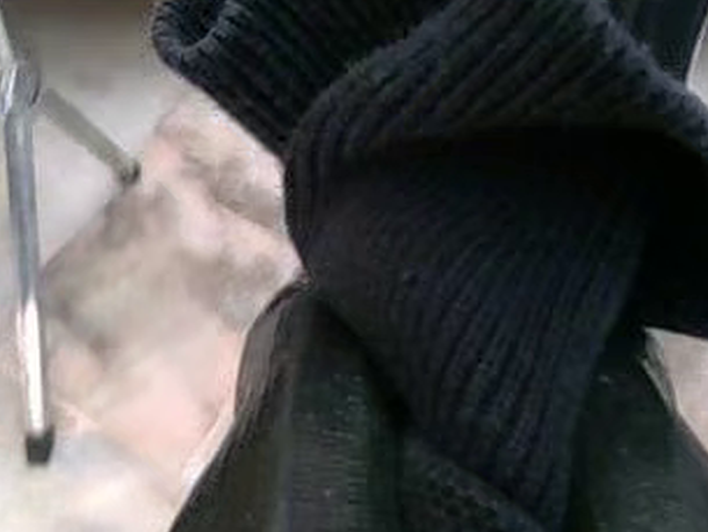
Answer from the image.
Input: Quick one: depth of the point at (x=114, y=182)? No need to be exact. Write numbers in words.
Output: One hundred fourteen centimetres.
Input: Quick one: depth of the point at (x=407, y=135)? No need to be exact. Write numbers in words.
Output: Seven centimetres.
Input: Quick one: depth of the point at (x=514, y=149)? No need to be exact. Write numbers in words.
Output: Seven centimetres.
Input: Quick one: depth of the point at (x=558, y=108)? No need to be exact. Write numbers in words.
Output: Six centimetres.
Input: Quick one: depth of the point at (x=26, y=87)? No need to be exact. Write numbers in words.
Output: Eighty-three centimetres.
Input: Quick one: depth of the point at (x=474, y=103)? No need to be exact. Write numbers in words.
Output: Six centimetres.
Input: Estimate depth: the point at (x=495, y=140). No need to be exact. Write numbers in words.
Output: Seven centimetres.
